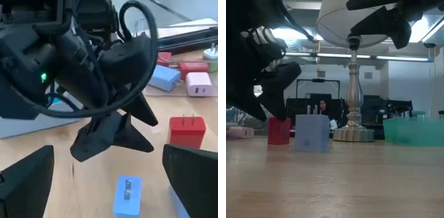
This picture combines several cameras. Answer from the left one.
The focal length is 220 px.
Projected onto the approach axis, the distance from the fingertips to the red block seen at (186, 130) comes to 18 cm.
Projected onto the approach axis, the distance from the fingertips to the blue block seen at (127, 195) comes to 10 cm.
The left-right offset of the red block seen at (186, 130) with respect to the end effector is 12 cm to the right.
The left/right gap between the gripper fingers and the blue block seen at (127, 195) measures 3 cm to the right.
According to the wrist camera, the blue block seen at (127, 195) sits relative to the claw's center line at 11 cm down.
